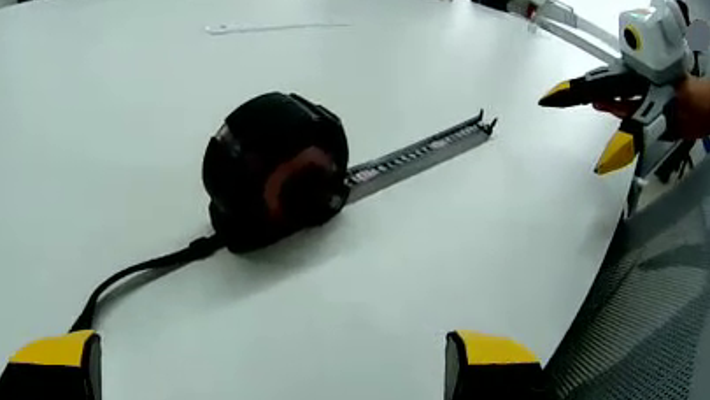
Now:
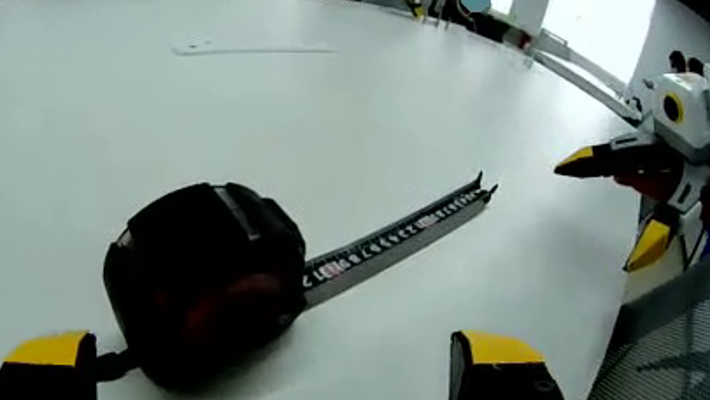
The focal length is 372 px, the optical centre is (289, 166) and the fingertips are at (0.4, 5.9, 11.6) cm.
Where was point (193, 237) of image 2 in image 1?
[272, 121]
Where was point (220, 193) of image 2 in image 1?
[287, 96]
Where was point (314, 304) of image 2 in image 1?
[354, 200]
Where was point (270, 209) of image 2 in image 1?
[322, 110]
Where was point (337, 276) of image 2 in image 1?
[370, 180]
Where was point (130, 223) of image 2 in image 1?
[227, 120]
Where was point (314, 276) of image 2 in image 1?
[353, 179]
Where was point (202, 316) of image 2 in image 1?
[279, 179]
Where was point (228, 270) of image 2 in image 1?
[300, 140]
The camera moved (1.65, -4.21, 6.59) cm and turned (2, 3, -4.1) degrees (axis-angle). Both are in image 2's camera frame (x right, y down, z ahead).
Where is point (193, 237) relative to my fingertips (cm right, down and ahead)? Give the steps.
Match in image 1: (272, 121)
Lens distortion: small
With the camera's turn undone = (272, 121) rotated by (-2, -3, 4.1) degrees = (255, 132)
Parallax in y = 132 - 237 = -105 px
Pixels from centre = 132 - 166 = -34 px
Depth = (focal length * move down - pixels from centre * move ahead) / parallax = (372 * (-4.21) - (-34) * 6.59) / (-105) = (-1566.12 - (-224.06)) / (-105) = -1342.06 / (-105) = 12.8 cm
Right of the camera ~ -3.5 cm
Down from the camera ~ 2.6 cm
From the fingertips = (right, down, depth) - fingertips = (-3.5, 2.6, 12.8) - (0.4, 5.9, 11.6) = (-3.9, -3.3, 1.2) cm
Between the fingers? no
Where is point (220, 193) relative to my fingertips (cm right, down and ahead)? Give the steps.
Match in image 1: (287, 96)
Lens distortion: small
With the camera's turn undone = (287, 96) rotated by (-2, -3, 4.1) degrees = (272, 109)
Parallax in y = 109 - 193 = -84 px
Pixels from centre = 109 - 166 = -57 px
Depth = (focal length * move down - pixels from centre * move ahead) / parallax = (372 * (-4.21) - (-57) * 6.59) / (-84) = (-1566.12 - (-375.63)) / (-84) = -1190.49 / (-84) = 14.2 cm
Right of the camera = (x - centre x) * depth / focal length = (220 - 289) * 14.2 / 372 = -2.6 cm
Down from the camera = (y - centre y) * depth / focal length = (193 - 166) * 14.2 / 372 = 1.0 cm
From the fingertips = (right, down, depth) - fingertips = (-2.6, 1.0, 14.2) - (0.4, 5.9, 11.6) = (-3.0, -4.9, 2.6) cm
Between the fingers? no
